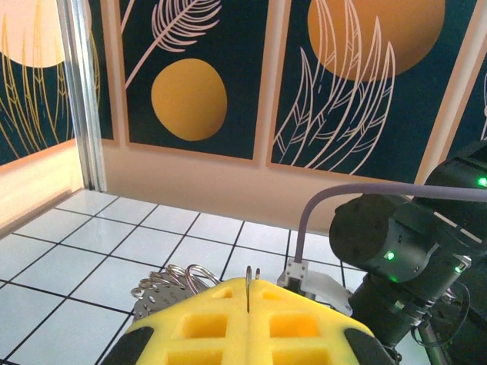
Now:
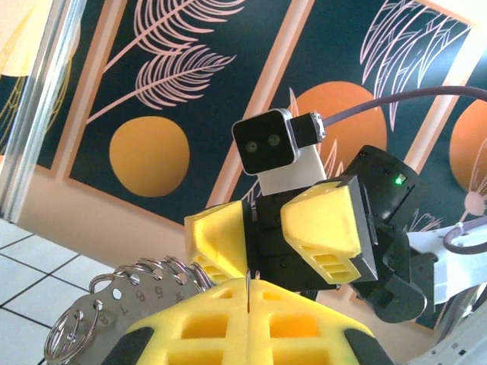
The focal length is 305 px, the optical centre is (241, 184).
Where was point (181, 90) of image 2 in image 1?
[196, 23]
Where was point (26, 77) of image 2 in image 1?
[63, 63]
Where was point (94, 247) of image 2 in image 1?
[170, 195]
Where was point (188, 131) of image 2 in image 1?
[216, 64]
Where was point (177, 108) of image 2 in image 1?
[198, 44]
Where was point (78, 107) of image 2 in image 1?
[113, 76]
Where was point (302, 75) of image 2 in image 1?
out of view
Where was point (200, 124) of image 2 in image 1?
[225, 52]
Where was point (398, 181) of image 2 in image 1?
moved
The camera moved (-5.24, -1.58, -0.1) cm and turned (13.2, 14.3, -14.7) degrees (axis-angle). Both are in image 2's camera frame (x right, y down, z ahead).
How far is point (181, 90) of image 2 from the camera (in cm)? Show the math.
In image 1: (196, 23)
Lens distortion: small
Without the rotation = (196, 23) rotated by (-13.2, -14.3, 14.7) degrees = (156, 83)
Disparity in x = 156 − 181 = -25 px
Pixels from centre = 156 − 241 = -85 px
Depth = (focal length × move right − pixels from centre × move ahead) ÷ disparity = (305 × (-5.24) − (-85) × (-0.1)) ÷ (-25) = (-1598.2 − 8.5) ÷ (-25) = -1606.7 ÷ (-25) = 64.3 cm
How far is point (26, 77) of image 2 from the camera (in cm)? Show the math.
In image 1: (63, 63)
Lens distortion: small
Without the rotation = (63, 63) rotated by (-13.2, -14.3, 14.7) degrees = (-1, 70)
Disparity in x = -1 − 26 = -27 px
Pixels from centre = -1 − 241 = -242 px
Depth = (focal length × move right − pixels from centre × move ahead) ÷ disparity = (305 × (-5.24) − (-242) × (-0.1)) ÷ (-27) = (-1598.2 − 24.2) ÷ (-27) = -1622.4 ÷ (-27) = 60.1 cm
